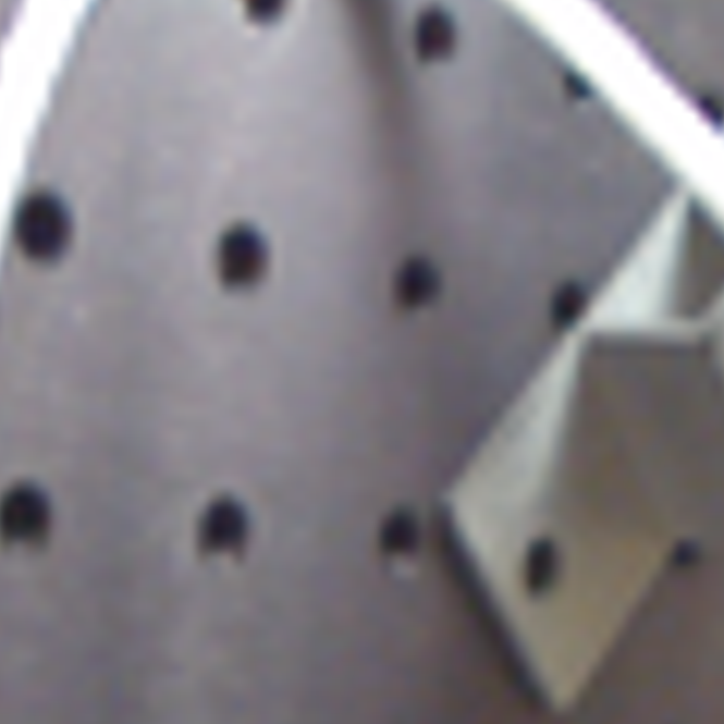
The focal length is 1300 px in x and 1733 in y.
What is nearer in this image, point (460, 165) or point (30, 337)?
point (30, 337)

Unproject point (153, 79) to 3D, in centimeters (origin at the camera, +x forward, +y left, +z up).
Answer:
(15.0, 2.5, 2.5)

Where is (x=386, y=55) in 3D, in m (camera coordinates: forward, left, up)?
(0.165, -0.003, 0.030)

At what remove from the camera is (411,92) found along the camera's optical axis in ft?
0.547

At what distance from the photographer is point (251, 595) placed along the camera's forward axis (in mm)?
159

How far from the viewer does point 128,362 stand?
0.150 meters

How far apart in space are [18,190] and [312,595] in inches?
2.08

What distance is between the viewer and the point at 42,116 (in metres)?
0.144

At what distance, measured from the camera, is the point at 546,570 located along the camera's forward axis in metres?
0.181

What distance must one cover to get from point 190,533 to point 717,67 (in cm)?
9.8

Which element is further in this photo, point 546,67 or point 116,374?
point 546,67

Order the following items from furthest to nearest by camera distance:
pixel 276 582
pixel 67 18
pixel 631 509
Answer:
pixel 631 509 → pixel 276 582 → pixel 67 18

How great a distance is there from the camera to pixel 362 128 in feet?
0.537

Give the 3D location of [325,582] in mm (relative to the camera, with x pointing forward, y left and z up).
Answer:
(163, 5, -21)

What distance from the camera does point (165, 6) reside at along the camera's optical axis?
150 mm

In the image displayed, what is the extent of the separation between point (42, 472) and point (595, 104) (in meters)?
0.087

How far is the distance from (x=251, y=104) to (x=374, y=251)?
22 mm

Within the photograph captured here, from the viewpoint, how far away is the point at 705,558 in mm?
195

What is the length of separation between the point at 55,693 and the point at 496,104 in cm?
8.2

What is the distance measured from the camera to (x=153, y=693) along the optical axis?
153mm

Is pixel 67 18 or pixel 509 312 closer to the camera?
pixel 67 18

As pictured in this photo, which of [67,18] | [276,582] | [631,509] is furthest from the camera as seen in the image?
[631,509]

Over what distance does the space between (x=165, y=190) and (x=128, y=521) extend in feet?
0.097
